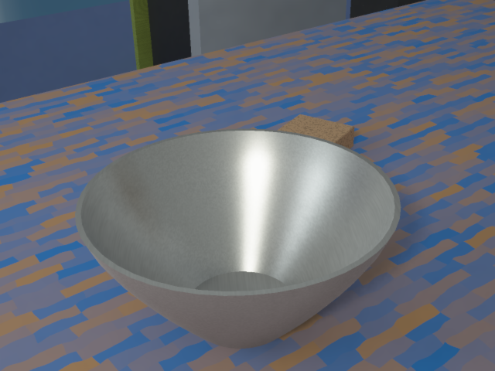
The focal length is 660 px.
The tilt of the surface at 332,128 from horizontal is 0 deg.
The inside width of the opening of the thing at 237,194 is 202 mm.
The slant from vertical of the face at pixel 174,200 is 34 deg.
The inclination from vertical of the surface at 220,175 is 32 deg.
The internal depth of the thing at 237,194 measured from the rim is 92 mm.
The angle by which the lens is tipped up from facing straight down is 61 deg.
